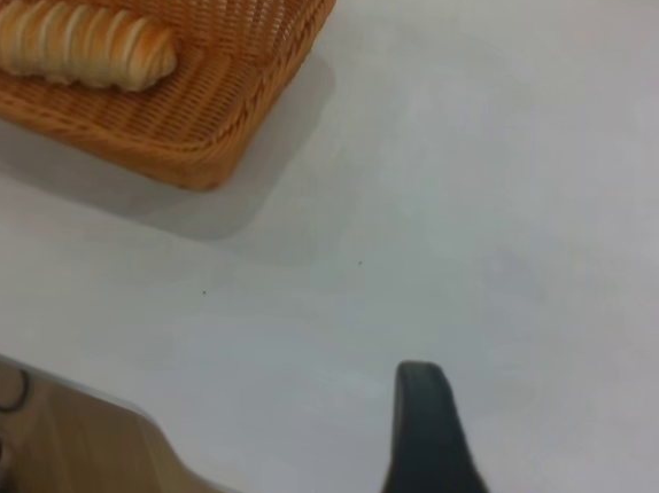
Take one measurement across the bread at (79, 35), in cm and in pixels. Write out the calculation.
Real span ≈ 5.8 cm
Edge pixels: (73, 82), (83, 5)
Apparent span = √((83 - 73)² + (82 - 5)²) = 78 px
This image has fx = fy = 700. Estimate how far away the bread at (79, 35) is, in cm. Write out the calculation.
Depth = focal length · real span / apparent span = 700 · 5.8 / 78 = 52.1 cm
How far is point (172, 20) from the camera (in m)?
0.58
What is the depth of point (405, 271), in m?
0.48
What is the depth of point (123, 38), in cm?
51.3
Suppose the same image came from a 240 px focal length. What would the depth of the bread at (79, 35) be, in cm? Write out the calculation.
Depth = focal length · real span / apparent span = 240 · 5.8 / 78 = 17.8 cm
